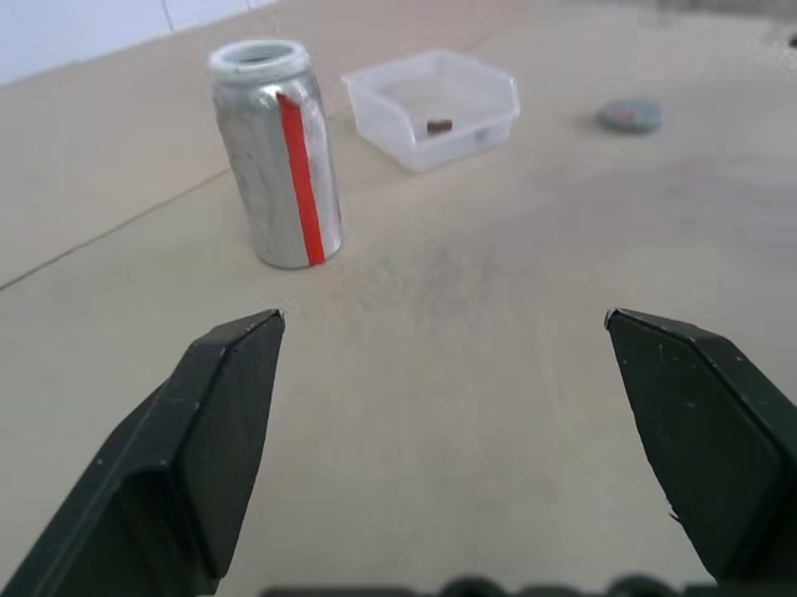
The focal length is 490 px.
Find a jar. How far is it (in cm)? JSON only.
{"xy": [277, 151], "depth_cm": 25.0}
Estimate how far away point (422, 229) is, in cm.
33.9
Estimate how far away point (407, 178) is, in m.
0.39
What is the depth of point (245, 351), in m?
0.08
